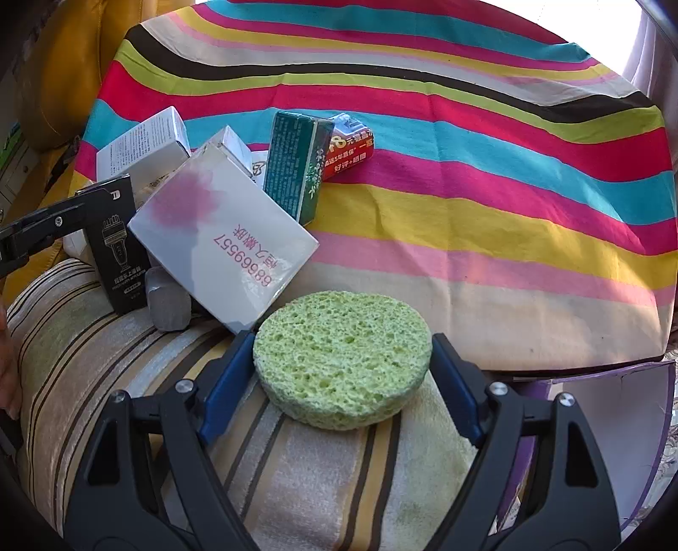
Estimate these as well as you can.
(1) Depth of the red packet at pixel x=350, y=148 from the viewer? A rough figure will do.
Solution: It's roughly 0.18 meters from the lens.
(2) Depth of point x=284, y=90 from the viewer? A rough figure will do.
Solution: It's roughly 0.27 meters from the lens.
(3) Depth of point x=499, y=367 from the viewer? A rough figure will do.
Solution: It's roughly 0.13 meters from the lens.
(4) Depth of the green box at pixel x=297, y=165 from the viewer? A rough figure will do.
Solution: It's roughly 0.14 meters from the lens.
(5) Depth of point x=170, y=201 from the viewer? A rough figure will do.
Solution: It's roughly 0.11 meters from the lens.
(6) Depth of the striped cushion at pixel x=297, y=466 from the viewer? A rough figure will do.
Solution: It's roughly 0.07 meters from the lens.
